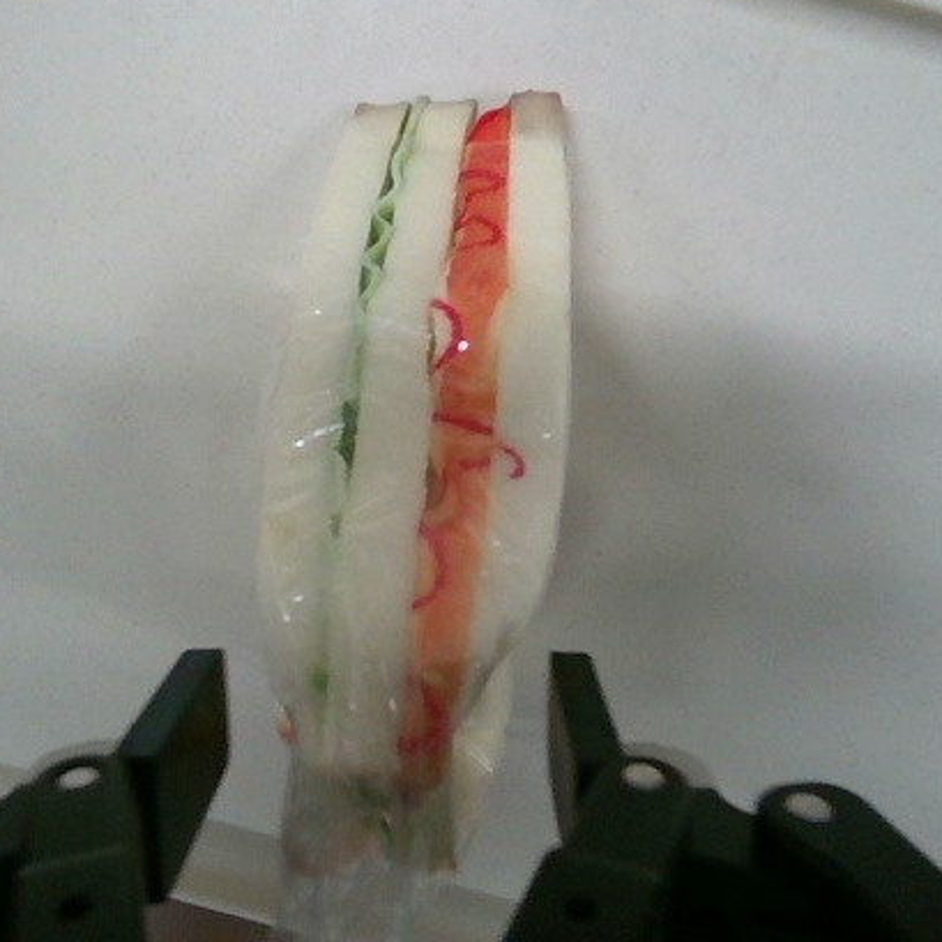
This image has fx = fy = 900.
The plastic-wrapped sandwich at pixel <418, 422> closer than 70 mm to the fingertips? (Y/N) Y.
